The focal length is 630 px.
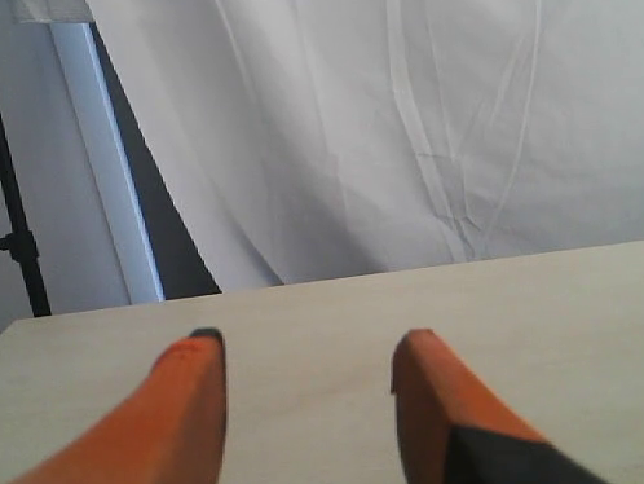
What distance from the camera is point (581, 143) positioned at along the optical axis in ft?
2.49

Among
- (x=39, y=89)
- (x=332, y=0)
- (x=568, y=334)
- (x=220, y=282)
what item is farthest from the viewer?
(x=39, y=89)

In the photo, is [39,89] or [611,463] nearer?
[611,463]

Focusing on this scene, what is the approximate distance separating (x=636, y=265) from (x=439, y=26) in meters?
0.33

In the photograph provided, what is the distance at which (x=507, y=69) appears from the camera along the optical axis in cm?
73.3

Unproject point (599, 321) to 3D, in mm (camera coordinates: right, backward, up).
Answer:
(226, -533, -64)

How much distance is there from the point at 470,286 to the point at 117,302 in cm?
73.3

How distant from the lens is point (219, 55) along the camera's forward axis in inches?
29.61

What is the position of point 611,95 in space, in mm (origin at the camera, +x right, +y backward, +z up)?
(331, -735, 169)

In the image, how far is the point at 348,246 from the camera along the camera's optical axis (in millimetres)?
829

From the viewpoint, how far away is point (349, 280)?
2.231 ft

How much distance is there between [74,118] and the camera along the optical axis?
40.56 inches

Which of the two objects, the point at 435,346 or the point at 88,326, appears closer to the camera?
the point at 435,346

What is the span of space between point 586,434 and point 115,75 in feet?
2.25

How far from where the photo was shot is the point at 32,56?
37.06 inches

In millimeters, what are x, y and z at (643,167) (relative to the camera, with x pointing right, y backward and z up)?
(379, -763, 89)

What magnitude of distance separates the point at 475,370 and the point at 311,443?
139mm

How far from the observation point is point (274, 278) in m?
0.90

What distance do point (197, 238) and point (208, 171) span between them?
9.3cm

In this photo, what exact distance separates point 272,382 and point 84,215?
67.0 cm

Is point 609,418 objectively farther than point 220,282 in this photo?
No

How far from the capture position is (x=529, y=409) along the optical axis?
44.3cm

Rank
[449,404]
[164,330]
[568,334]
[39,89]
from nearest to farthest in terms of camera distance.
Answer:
[449,404]
[568,334]
[164,330]
[39,89]
